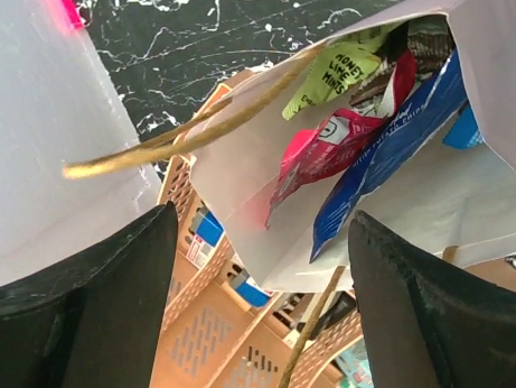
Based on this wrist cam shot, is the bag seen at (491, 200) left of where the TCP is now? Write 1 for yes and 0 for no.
0
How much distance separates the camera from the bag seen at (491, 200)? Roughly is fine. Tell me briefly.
About 7 in from the camera.
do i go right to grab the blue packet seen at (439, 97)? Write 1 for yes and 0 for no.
1
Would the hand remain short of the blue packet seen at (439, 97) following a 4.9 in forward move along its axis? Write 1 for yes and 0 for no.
0
